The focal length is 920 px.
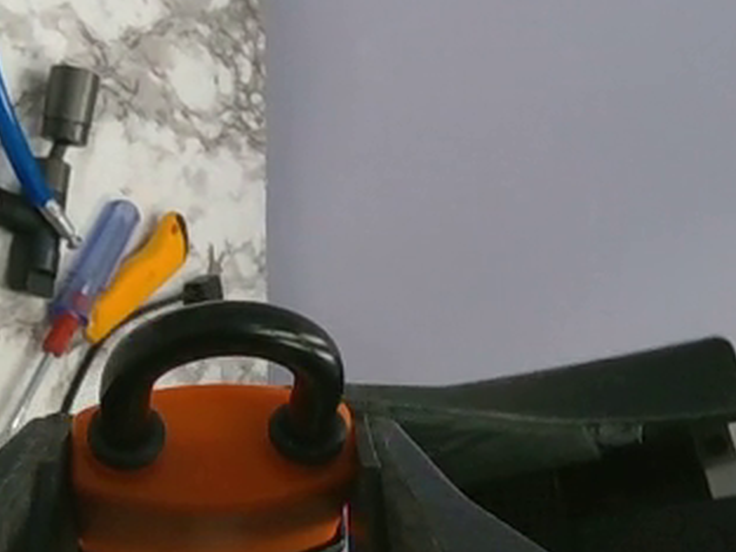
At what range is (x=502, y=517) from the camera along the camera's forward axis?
24.4cm

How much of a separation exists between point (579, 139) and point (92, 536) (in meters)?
0.724

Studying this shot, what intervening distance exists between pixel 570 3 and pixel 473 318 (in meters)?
0.277

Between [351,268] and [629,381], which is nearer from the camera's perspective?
[629,381]

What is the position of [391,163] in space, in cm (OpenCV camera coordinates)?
(1.9, -10.1, 84.2)

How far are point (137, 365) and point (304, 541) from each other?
0.124 ft

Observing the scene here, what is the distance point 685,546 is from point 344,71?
26.14 inches

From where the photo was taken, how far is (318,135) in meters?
0.852

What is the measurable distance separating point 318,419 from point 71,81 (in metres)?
0.417

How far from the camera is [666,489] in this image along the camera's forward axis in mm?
238

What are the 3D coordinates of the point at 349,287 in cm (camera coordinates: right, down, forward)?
(-1.9, 1.2, 87.1)

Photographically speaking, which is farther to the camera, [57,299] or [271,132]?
[271,132]

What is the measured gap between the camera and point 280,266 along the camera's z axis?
88.3 centimetres

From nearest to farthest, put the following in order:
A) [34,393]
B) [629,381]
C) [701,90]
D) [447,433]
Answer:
1. [447,433]
2. [629,381]
3. [34,393]
4. [701,90]

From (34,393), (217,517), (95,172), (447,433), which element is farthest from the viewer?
(95,172)

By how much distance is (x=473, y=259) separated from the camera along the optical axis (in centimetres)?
83.9

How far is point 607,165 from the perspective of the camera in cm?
79.7

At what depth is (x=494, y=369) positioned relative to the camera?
33.50 inches

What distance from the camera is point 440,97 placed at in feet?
2.695

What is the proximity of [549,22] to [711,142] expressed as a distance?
162mm

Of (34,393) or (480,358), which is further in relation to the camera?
(480,358)

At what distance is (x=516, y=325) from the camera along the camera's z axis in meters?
0.839

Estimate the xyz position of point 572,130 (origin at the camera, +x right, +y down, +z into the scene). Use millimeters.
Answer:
(168, -121, 800)
